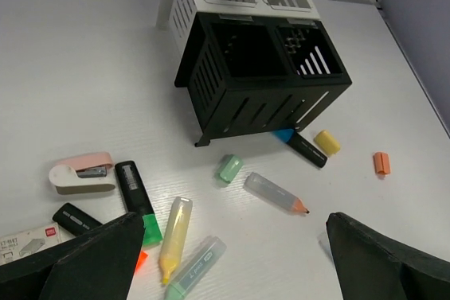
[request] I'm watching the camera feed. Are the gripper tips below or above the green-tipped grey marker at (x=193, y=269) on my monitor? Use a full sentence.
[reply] In the photo, the gripper tips are above the green-tipped grey marker at (x=193, y=269).
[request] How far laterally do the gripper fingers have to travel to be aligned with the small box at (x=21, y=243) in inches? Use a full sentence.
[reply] Seen from the wrist camera, the small box at (x=21, y=243) is offset from the fingertips by 8.3 inches left.
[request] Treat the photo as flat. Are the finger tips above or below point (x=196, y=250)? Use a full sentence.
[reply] The finger tips appear above point (x=196, y=250) in the photo.
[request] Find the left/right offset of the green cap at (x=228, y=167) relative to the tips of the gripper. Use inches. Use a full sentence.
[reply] Measured left/right from the fingertips, the green cap at (x=228, y=167) sits 0.7 inches left.
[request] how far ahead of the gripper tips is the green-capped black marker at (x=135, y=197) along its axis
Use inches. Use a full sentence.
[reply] The approach depth from the fingertips to the green-capped black marker at (x=135, y=197) is about 5.2 inches.
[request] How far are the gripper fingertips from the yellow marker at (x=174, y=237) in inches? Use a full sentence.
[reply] The yellow marker at (x=174, y=237) is located 9.1 inches from the end effector's fingertips.
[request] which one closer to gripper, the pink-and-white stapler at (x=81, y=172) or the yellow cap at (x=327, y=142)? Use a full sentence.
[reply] Between the pink-and-white stapler at (x=81, y=172) and the yellow cap at (x=327, y=142), my fingertips are closest to the pink-and-white stapler.
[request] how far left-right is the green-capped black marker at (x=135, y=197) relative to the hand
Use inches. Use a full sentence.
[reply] The horizontal offset in the image from the tool tip to the green-capped black marker at (x=135, y=197) is 4.8 inches left.
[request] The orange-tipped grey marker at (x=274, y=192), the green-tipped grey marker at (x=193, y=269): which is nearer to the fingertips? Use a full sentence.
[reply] Of the orange-tipped grey marker at (x=274, y=192) and the green-tipped grey marker at (x=193, y=269), the manipulator's fingertips sit nearer to the green-tipped grey marker.
